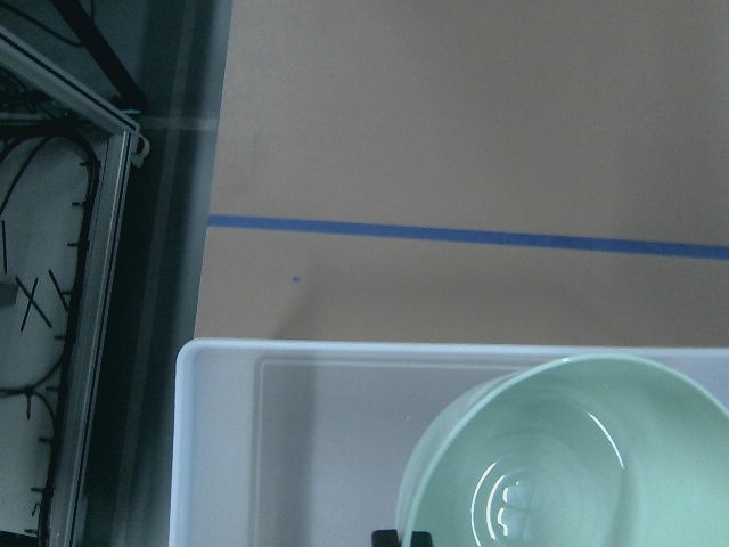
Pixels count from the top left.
<question>I need to know if the spot at pixel [354, 94] is closer than 200 mm to the camera.
(A) Yes
(B) No</question>
<answer>B</answer>
<question>Please verify whether the lens is less than 1000 mm from the spot at pixel [296, 470].
(A) No
(B) Yes</question>
<answer>B</answer>
<question>Camera-to-spot at pixel [183, 358] range?
(A) 778 mm
(B) 310 mm
(C) 492 mm
(D) 1232 mm</question>
<answer>B</answer>
<question>The spot at pixel [402, 129]: less than 200 mm from camera?
(A) Yes
(B) No</question>
<answer>B</answer>
<question>The spot at pixel [329, 512] or the spot at pixel [134, 358], which one's closer?
(A) the spot at pixel [134, 358]
(B) the spot at pixel [329, 512]</question>
<answer>B</answer>
<question>Does the spot at pixel [374, 399] fall at a range of less than 800 mm from the camera?
(A) No
(B) Yes</question>
<answer>B</answer>
